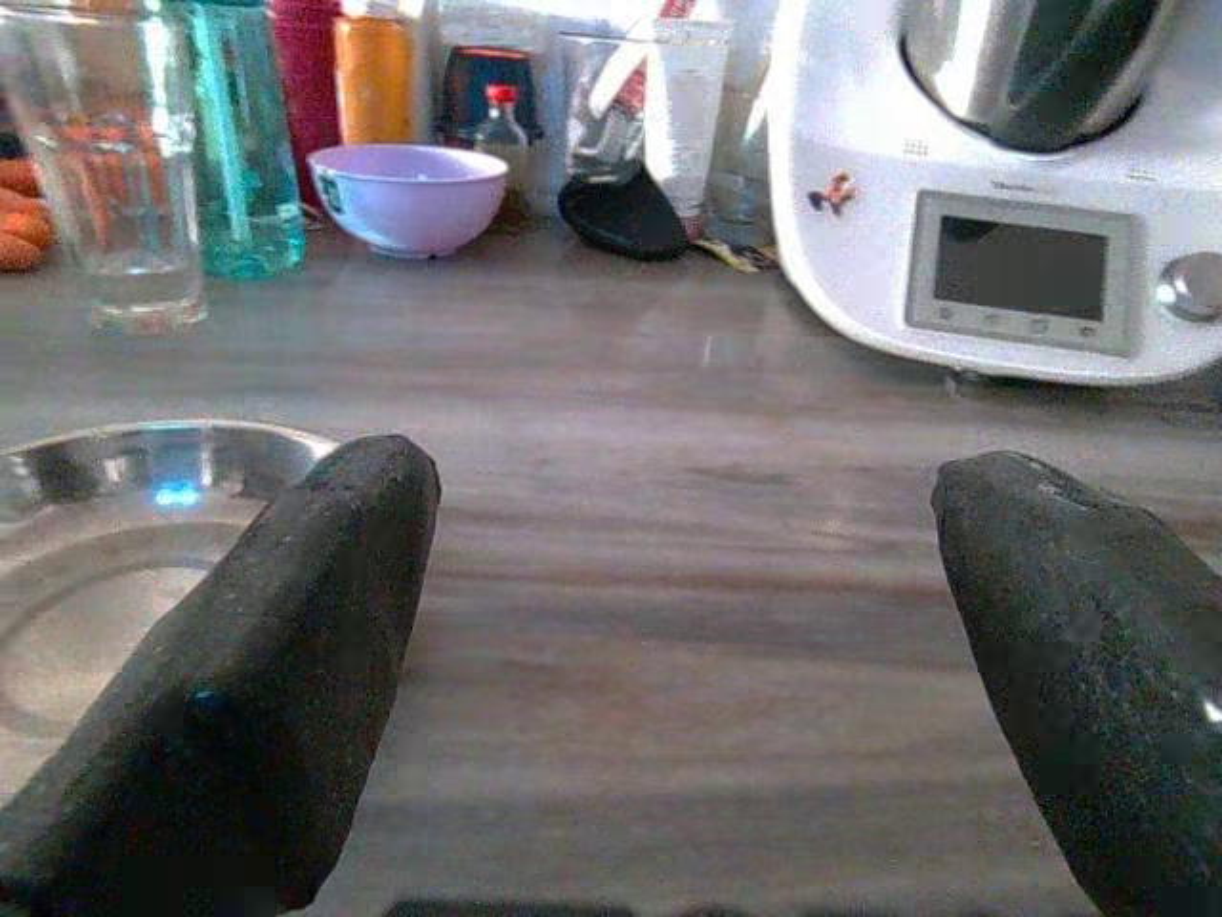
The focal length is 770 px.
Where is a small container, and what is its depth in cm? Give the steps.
Pixel: (375, 48)
Endpoints: (337, 72), (411, 70)
Size in pixels = sqrt((411 - 337)^2 + (72 - 70)^2) = 74 px
Actual size ≈ 5.7 cm
Depth = focal length * actual size / size in pixels = 770 * 5.7 / 74 = 59.3 cm
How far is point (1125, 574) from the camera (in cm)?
6.9
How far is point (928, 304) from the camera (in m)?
0.419
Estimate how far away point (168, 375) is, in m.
0.368
